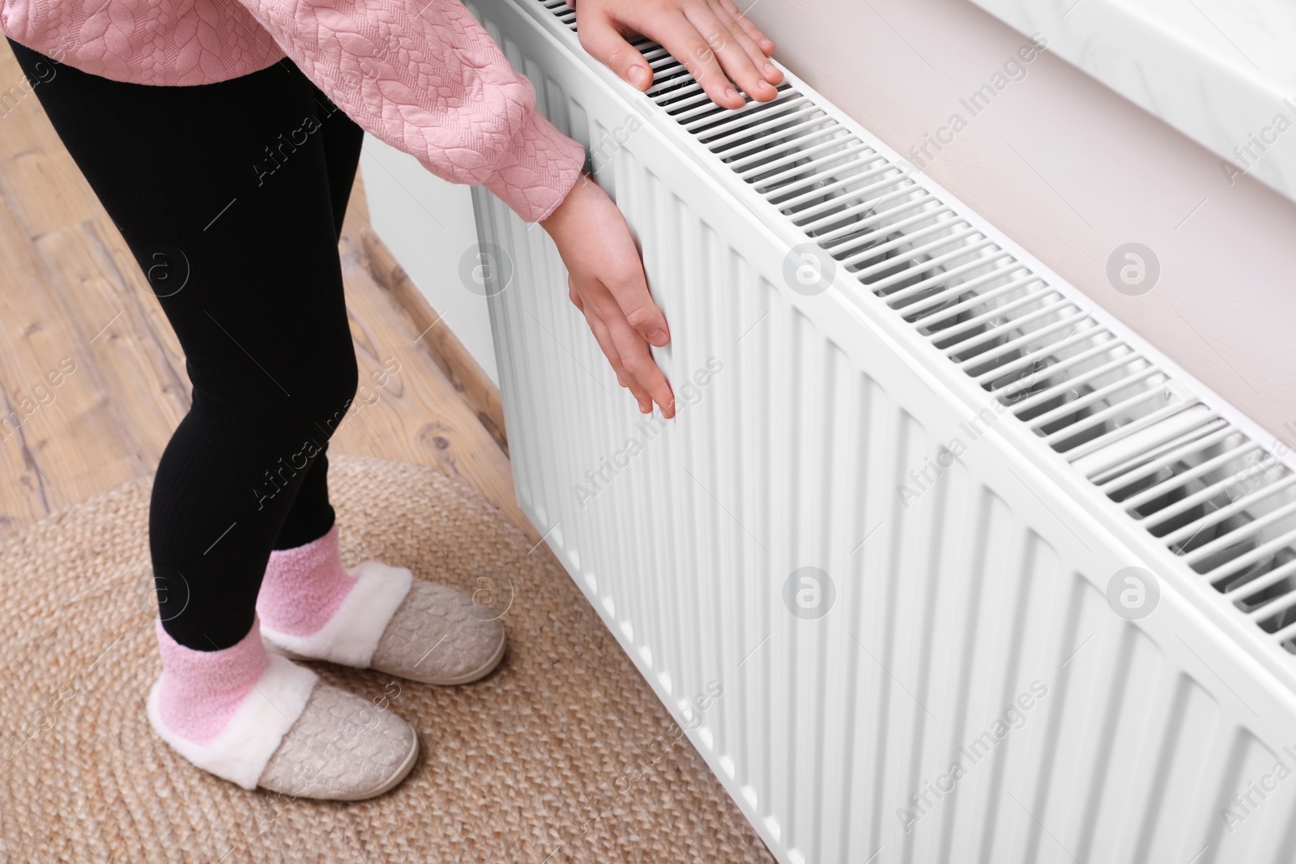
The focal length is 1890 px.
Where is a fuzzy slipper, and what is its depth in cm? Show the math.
Position in the image: (276, 723)
Opposite edges: (155, 682), (408, 770)
Size in the image = sqrt((408 - 155)**2 + (770 - 682)**2) = 268 px
Actual size ~ 24.2 cm
Distance from the camera = focal length * actual size / size in the image = 1890 * 24.2 / 268 = 170.7 cm
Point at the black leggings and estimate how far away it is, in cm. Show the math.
Position in the image: (227, 308)
Opposite edges: (206, 86), (248, 630)
Size in the image = sqrt((248 - 206)**2 + (630 - 86)**2) = 546 px
Actual size ~ 40.5 cm
Distance from the camera = focal length * actual size / size in the image = 1890 * 40.5 / 546 = 140.2 cm
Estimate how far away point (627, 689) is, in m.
1.806
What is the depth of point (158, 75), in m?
1.276
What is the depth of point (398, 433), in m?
2.081
